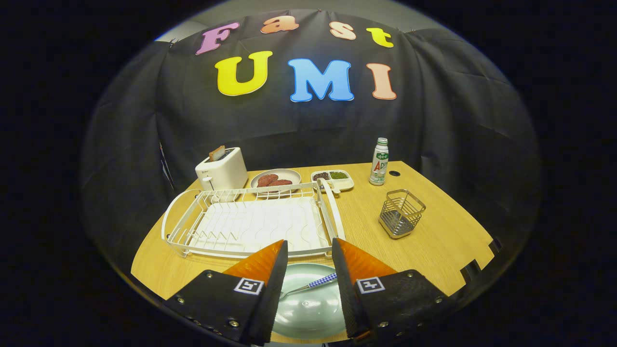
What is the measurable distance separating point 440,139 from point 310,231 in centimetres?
97.4

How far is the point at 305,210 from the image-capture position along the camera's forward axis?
17.80 inches

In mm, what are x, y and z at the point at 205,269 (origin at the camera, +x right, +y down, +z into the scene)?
(-243, 233, 237)

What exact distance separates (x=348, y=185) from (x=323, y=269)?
1.187 ft

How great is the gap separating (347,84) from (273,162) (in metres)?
0.64

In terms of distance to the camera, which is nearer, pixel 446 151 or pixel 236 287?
pixel 236 287

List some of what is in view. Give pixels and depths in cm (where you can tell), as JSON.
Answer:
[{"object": "plate", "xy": [308, 311]}, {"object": "bottle", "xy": [380, 161], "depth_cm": 51.1}]

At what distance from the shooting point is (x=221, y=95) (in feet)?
1.98

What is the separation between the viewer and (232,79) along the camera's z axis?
0.58 metres

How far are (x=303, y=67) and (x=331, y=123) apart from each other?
39.8 centimetres

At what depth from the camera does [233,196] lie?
48.1cm

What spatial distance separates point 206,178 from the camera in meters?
0.42

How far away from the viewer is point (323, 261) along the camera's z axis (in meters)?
0.28

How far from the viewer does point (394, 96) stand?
2.450 ft

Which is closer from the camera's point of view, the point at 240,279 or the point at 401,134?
the point at 240,279

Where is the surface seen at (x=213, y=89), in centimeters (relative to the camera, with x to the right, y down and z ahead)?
(-51.9, -54.5, 57.6)

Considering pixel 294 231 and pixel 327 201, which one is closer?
pixel 294 231

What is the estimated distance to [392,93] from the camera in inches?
29.02
